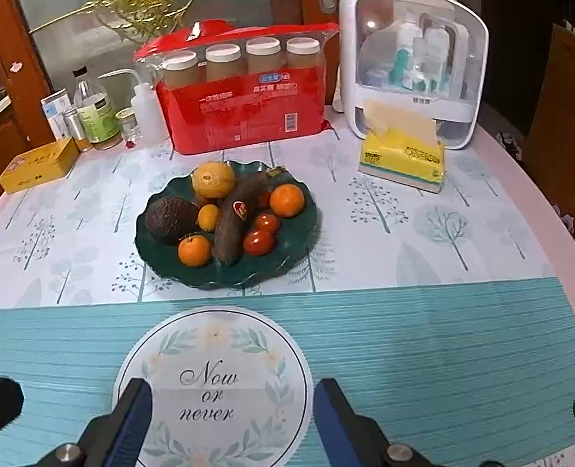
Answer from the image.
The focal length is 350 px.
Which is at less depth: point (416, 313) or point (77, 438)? point (77, 438)
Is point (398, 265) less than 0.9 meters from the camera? yep
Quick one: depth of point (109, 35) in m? 0.600 meters
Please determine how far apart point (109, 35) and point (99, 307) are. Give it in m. 0.612 meters
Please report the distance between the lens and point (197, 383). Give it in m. 0.306 meters
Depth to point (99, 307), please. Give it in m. 0.370 meters
